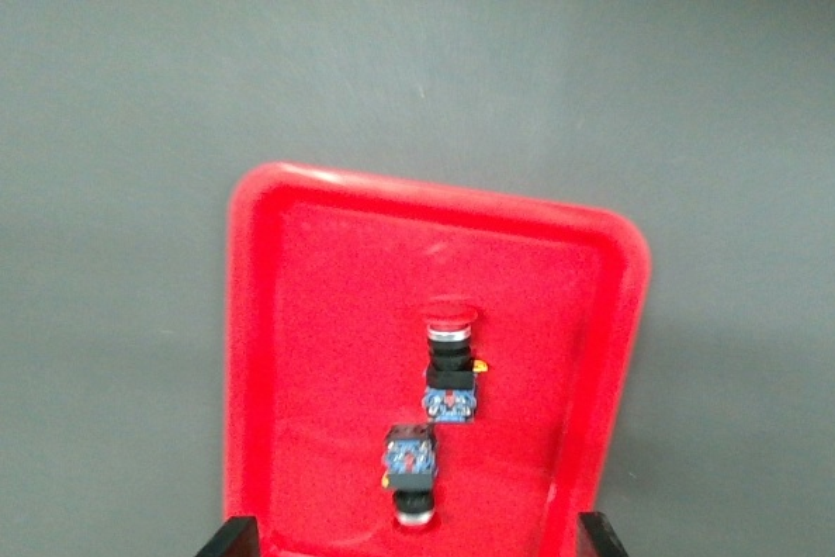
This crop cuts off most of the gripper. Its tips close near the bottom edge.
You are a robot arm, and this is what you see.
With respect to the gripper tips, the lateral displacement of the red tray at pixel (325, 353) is 3 in to the left.
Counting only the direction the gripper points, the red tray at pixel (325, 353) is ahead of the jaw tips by 9 in.
